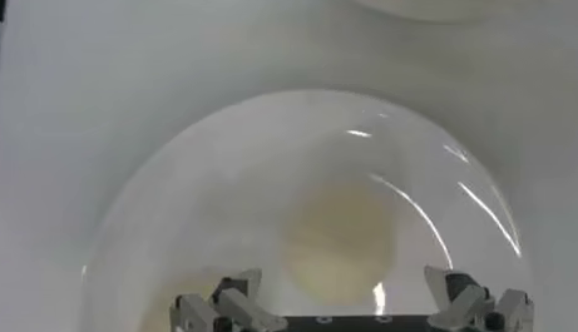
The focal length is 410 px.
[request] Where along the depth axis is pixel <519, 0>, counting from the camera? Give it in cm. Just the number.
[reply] 30.4
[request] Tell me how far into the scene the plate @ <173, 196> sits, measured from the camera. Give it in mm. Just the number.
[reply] 277
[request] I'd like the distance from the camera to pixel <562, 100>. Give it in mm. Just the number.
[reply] 307
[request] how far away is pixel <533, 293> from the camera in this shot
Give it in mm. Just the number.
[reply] 303
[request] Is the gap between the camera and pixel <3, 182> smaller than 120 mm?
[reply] No.
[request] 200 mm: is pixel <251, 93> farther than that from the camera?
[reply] Yes.
